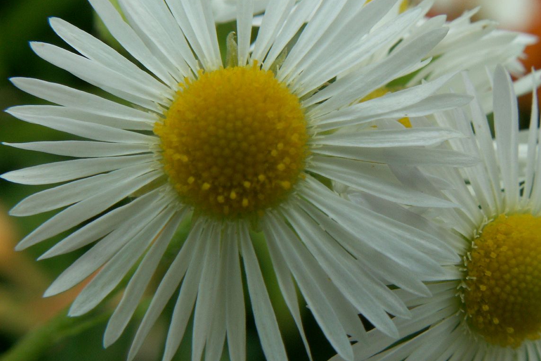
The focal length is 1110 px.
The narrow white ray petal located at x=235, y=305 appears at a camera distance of 4.2 centimetres.
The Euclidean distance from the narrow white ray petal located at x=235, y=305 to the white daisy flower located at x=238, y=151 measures 0.6 centimetres.
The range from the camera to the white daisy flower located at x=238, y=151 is 4.2 centimetres.
